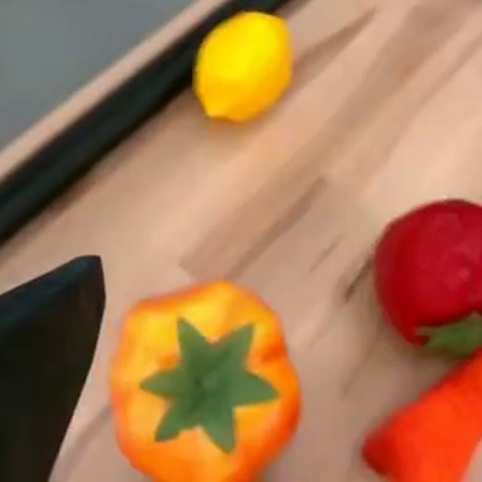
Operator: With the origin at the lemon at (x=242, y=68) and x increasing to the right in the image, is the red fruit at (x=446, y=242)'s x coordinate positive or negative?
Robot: positive
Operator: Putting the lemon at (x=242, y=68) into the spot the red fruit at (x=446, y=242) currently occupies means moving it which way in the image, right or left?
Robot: right
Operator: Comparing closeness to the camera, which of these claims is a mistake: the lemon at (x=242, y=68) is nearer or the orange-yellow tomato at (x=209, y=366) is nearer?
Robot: the lemon is nearer
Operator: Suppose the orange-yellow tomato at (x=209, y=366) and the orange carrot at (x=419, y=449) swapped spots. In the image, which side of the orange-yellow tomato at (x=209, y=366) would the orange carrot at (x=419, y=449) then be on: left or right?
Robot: left
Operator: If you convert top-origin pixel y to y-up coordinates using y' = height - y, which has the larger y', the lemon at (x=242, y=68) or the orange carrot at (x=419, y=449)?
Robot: the lemon
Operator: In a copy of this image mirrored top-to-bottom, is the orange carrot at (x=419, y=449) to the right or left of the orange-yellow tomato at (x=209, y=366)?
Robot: right
